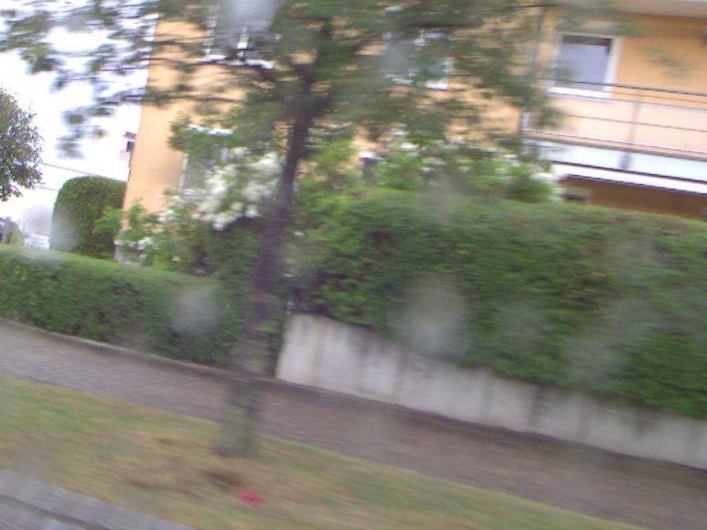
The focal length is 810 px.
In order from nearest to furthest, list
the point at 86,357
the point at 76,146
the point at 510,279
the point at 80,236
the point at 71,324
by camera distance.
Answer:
the point at 76,146, the point at 510,279, the point at 86,357, the point at 71,324, the point at 80,236

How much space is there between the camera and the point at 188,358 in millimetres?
10388

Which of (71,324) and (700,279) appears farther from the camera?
(71,324)

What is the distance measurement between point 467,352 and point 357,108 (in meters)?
5.42

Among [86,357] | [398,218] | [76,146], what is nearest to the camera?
[76,146]

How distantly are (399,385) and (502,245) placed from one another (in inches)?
80.1

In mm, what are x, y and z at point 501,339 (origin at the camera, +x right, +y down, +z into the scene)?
(1490, 743, 8730)

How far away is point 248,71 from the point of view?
4.56 meters

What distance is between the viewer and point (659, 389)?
8.31 m

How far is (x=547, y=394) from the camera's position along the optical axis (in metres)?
9.08

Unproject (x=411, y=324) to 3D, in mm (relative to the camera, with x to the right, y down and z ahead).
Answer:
(605, 628, 9109)

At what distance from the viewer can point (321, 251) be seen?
9.81 metres

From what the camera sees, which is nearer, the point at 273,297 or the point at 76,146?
the point at 76,146

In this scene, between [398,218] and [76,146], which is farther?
[398,218]

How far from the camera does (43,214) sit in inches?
2183

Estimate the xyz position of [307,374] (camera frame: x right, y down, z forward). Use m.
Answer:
(-0.58, 1.28, 9.90)

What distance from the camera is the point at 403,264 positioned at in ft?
30.0

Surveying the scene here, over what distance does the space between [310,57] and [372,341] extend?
5651 millimetres

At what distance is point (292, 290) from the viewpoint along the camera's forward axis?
9889mm

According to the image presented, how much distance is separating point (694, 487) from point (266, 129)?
4945 millimetres

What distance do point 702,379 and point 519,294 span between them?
1754 millimetres

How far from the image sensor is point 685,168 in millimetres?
13071

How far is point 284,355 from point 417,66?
617 cm
